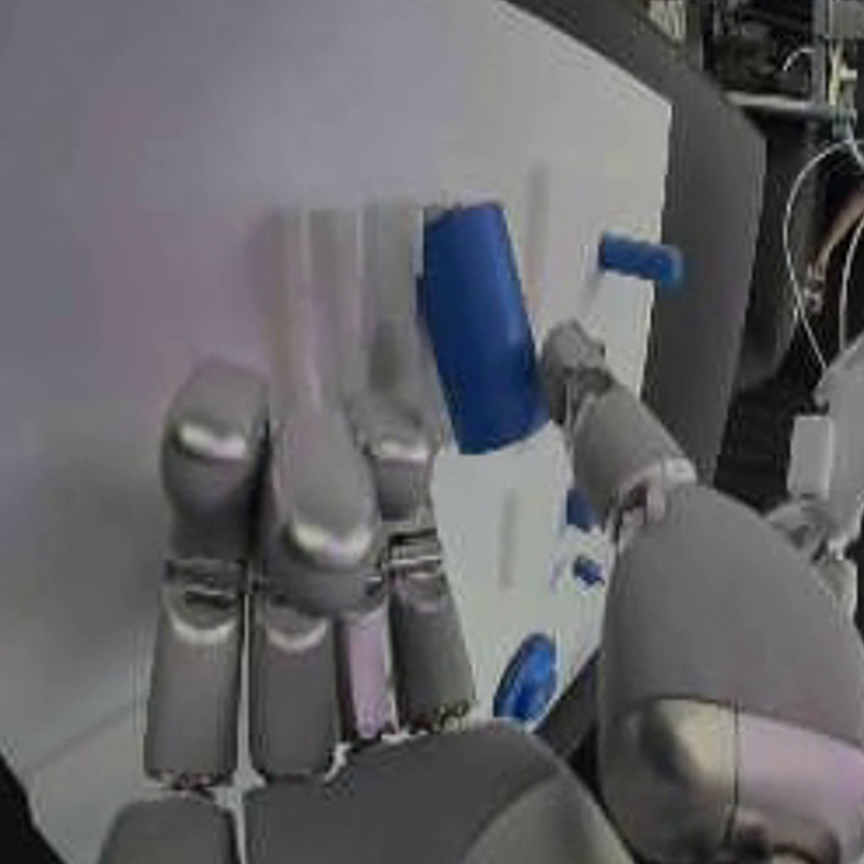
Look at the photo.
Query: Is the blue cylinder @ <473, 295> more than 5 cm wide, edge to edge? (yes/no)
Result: no
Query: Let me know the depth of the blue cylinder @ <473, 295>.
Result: 13.6 cm
